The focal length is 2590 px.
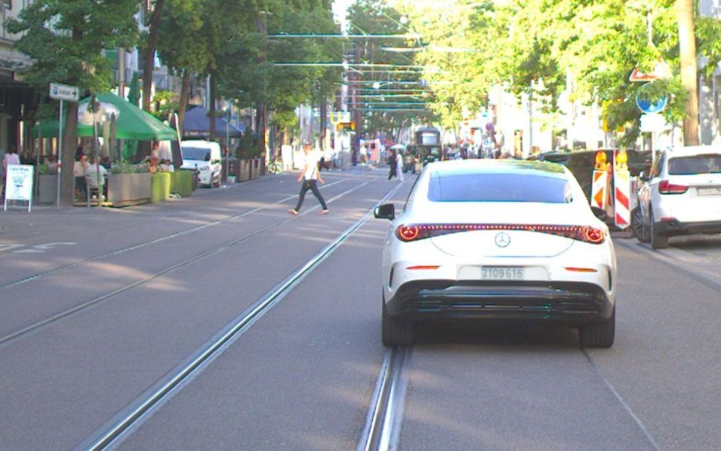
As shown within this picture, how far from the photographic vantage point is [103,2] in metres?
68.6

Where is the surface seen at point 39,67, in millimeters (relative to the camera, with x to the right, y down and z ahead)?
(-9009, -4396, 72957)

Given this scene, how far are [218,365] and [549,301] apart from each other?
96.7 inches

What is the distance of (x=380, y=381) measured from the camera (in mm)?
17110

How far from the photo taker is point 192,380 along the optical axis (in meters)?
17.1

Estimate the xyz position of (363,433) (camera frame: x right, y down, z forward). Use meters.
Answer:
(0.02, 1.11, 13.96)

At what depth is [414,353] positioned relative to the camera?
1952 cm

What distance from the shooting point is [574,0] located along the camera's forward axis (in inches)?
2785

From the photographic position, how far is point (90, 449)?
42.9ft

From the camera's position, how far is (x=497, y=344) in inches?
789

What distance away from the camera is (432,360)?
1845 centimetres

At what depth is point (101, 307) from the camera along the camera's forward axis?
24898mm

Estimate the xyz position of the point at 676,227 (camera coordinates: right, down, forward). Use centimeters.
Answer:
(539, 4, 4395)
